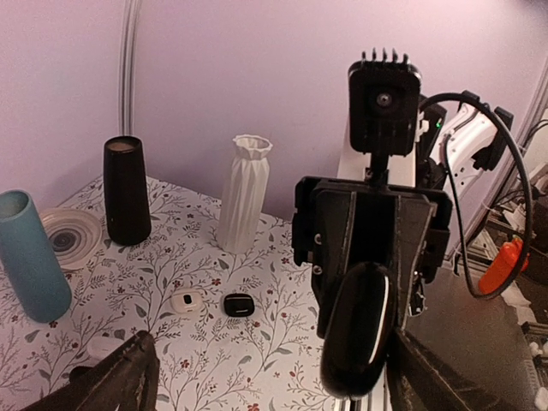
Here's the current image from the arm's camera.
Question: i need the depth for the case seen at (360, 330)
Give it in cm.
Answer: 8.4

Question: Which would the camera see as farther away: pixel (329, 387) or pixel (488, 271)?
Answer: pixel (488, 271)

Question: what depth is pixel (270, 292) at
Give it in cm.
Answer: 54.2

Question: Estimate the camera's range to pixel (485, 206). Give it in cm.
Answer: 62.6

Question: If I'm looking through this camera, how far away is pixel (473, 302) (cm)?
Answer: 60.3

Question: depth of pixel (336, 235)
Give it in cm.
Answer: 13.8

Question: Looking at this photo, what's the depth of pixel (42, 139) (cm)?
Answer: 49.1

